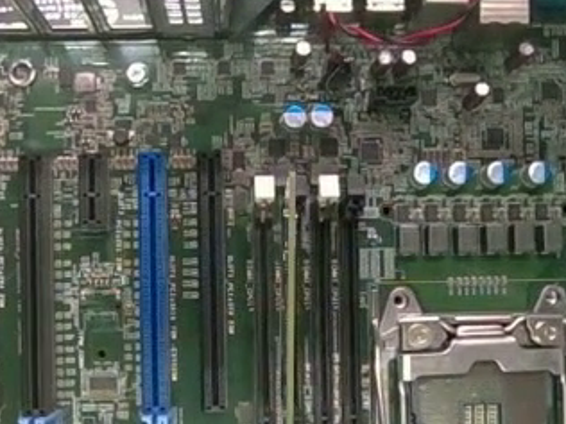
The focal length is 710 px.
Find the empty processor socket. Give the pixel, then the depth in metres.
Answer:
[482,421], 0.250 metres

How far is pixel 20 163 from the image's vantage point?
24.6cm

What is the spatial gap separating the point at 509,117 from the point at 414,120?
0.035 m

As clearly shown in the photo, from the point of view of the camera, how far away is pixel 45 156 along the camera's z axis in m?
0.250

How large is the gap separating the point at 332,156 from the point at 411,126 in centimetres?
3.1

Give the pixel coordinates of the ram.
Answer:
(291, 351)

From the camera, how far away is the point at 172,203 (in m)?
0.251

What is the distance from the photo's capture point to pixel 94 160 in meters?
0.245

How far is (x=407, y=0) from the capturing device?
0.254 m

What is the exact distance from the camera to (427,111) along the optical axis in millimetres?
263

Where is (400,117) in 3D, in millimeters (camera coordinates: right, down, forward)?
(42, -34, 261)

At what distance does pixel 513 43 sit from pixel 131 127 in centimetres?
14.1

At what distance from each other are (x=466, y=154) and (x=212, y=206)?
9.4 centimetres

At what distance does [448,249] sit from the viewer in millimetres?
257

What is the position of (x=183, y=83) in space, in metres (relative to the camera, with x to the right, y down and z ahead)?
(-0.036, -0.046, 0.257)

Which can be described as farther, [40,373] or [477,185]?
[477,185]

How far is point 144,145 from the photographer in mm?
253
